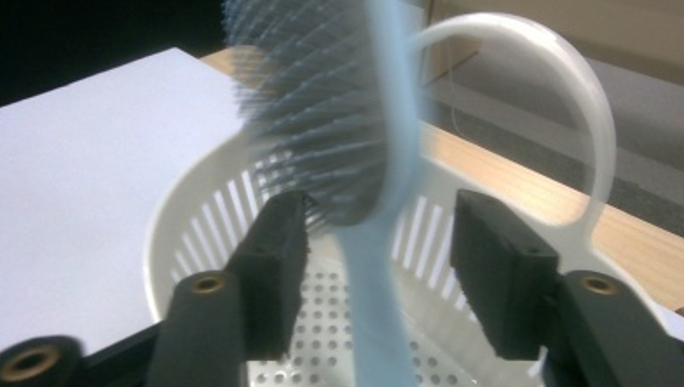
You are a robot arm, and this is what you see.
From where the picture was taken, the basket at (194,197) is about 16 cm away.
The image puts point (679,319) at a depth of 22 cm.
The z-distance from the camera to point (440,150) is 35 cm.
